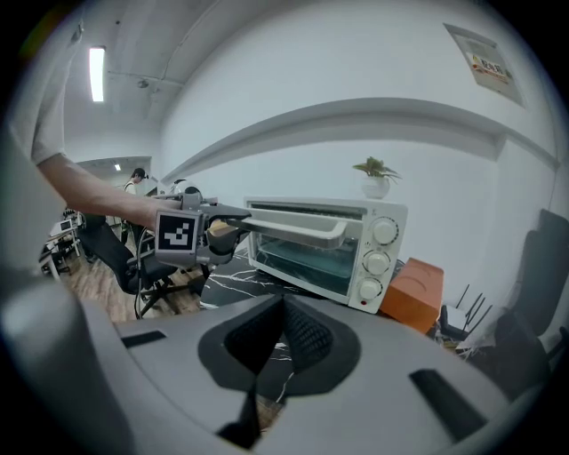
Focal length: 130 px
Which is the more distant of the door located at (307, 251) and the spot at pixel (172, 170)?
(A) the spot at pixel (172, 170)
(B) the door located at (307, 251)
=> A
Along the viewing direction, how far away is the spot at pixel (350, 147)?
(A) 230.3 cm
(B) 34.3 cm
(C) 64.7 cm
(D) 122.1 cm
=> C
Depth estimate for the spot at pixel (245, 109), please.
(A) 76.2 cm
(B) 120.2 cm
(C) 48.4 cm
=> A
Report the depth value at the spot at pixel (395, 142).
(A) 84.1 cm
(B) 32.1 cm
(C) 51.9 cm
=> C
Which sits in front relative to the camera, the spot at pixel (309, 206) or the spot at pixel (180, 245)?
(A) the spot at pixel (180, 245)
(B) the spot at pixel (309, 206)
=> A
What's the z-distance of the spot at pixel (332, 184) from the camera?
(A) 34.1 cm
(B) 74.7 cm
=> B
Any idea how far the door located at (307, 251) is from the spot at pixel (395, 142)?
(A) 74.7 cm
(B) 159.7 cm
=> A
